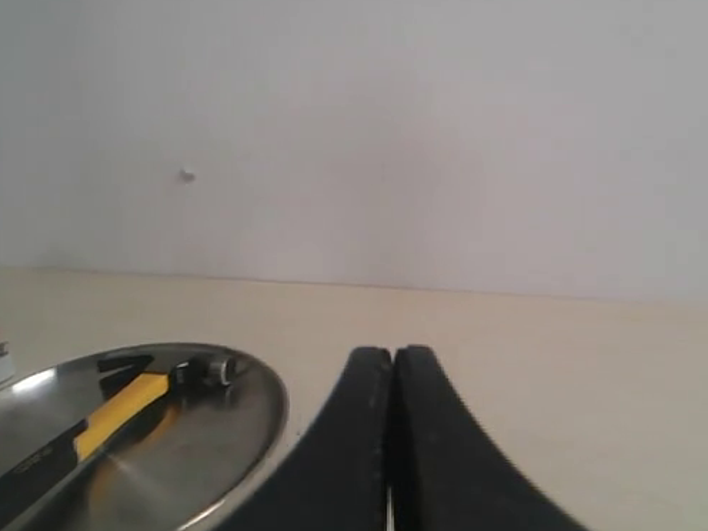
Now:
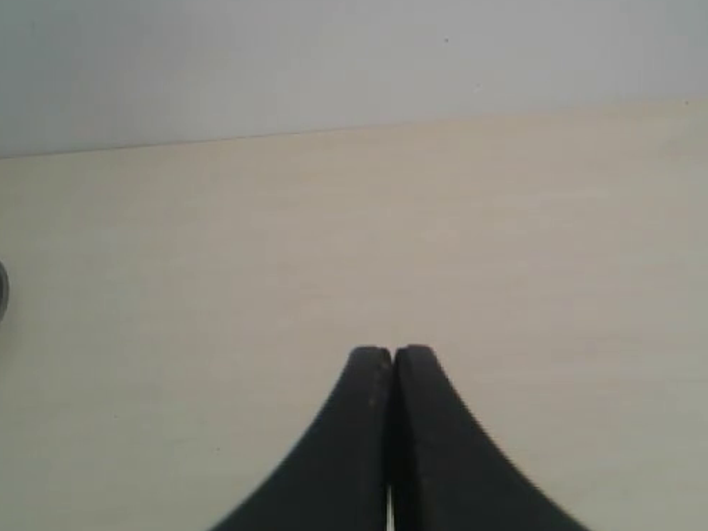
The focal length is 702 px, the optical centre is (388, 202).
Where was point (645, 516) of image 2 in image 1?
out of view
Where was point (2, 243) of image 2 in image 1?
[283, 361]
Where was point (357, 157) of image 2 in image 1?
[615, 332]
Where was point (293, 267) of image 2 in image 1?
[546, 441]
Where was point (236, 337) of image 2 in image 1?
hidden
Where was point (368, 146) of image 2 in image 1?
[628, 322]
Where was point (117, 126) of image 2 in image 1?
[388, 267]
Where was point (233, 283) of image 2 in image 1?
hidden
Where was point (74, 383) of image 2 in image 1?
hidden
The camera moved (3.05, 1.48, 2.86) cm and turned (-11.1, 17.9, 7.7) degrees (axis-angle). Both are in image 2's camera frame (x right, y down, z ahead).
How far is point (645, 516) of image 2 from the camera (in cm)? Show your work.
In image 1: out of view, so can't triangulate
Depth ≈ 30.5 cm
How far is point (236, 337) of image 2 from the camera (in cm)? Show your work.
In image 1: hidden, so can't triangulate
Depth ≈ 42.7 cm
